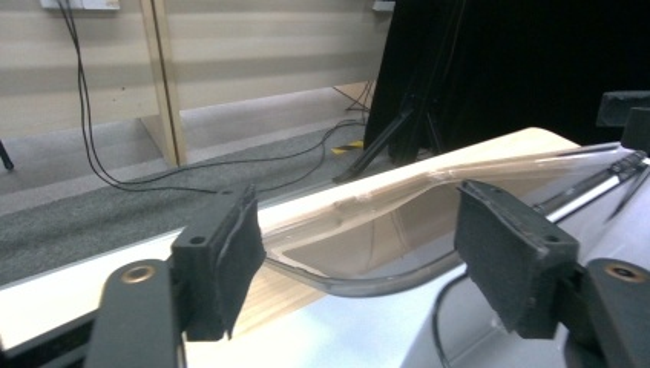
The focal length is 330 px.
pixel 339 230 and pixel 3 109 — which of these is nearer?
pixel 339 230

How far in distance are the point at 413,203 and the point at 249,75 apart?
3.776 ft

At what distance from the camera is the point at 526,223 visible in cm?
7.9

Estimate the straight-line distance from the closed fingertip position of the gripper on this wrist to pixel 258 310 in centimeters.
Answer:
10.8

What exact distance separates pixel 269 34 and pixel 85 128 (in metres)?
0.706

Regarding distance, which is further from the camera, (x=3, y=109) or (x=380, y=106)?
(x=380, y=106)

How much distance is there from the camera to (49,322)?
181 millimetres

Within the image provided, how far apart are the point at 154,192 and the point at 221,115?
2.079 ft

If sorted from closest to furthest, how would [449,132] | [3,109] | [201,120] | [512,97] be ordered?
[3,109] < [512,97] < [449,132] < [201,120]

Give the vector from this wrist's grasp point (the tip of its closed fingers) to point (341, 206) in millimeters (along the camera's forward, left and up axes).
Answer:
(186, -4, -12)

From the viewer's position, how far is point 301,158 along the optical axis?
153.6 centimetres

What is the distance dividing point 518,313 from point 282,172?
1386 millimetres

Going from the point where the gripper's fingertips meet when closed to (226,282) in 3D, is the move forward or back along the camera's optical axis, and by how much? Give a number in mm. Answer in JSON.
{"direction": "back", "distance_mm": 39}

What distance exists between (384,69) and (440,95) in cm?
29.5

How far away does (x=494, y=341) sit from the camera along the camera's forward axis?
0.611 ft

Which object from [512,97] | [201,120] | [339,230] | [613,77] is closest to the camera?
[339,230]

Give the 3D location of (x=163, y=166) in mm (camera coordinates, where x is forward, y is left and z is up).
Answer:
(1341, 657, 73)

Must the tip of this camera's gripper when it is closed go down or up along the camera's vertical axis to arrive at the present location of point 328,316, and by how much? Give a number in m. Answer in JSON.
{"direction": "down", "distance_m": 0.065}

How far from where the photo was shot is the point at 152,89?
111.9 cm

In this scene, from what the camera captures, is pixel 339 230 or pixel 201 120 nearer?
pixel 339 230

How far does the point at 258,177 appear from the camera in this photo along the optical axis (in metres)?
1.384

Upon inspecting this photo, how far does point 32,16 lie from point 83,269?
972mm

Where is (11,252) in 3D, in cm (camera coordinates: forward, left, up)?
(94.7, 90.0, -19.4)

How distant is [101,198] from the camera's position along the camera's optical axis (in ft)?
3.788

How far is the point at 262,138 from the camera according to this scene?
1625 mm

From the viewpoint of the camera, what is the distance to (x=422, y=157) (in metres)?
1.513

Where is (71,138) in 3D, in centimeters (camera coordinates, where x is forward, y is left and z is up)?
(138.7, 106.9, 19.2)
